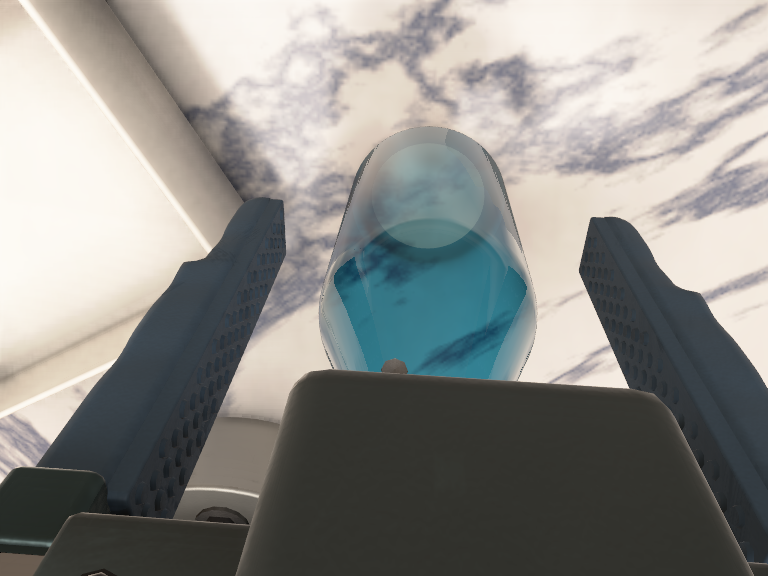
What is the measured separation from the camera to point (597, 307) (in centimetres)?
15.0

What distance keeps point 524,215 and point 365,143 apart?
0.227 feet

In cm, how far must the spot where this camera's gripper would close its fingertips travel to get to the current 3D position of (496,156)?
8.1

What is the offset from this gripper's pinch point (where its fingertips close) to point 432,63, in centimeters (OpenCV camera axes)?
(0.4, -6.5, 5.0)

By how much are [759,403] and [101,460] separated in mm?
99

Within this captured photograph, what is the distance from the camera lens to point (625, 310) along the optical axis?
131 millimetres

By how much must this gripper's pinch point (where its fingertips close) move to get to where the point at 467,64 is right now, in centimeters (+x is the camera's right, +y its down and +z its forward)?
(1.6, -6.5, 5.0)

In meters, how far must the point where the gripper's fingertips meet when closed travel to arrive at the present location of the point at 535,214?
0.091

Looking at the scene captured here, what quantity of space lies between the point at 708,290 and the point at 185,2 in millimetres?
232

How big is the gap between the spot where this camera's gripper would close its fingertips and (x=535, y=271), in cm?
10.3

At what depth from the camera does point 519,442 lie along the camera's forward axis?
44 mm

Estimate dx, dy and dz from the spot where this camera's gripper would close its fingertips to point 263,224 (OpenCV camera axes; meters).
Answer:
(-0.043, -0.001, -0.017)

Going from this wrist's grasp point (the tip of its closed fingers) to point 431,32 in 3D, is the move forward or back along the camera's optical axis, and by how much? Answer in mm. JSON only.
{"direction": "forward", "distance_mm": 45}

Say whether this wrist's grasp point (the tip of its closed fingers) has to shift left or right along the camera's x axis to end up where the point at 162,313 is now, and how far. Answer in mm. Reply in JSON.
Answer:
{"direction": "left", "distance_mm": 55}

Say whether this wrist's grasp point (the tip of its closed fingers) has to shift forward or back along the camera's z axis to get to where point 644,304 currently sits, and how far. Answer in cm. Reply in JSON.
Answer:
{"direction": "back", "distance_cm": 4.4}

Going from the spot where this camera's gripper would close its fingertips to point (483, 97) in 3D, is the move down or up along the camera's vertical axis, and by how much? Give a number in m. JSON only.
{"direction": "up", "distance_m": 0.055}

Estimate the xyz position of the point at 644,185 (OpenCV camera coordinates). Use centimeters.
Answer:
(10.0, -3.9, 23.6)

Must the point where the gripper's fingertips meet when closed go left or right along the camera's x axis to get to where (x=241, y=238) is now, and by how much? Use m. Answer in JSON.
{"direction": "left", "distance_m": 0.047}

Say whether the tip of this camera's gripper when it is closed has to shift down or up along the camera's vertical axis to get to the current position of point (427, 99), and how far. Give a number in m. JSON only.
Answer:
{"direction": "up", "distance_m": 0.055}

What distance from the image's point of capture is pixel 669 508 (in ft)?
0.130
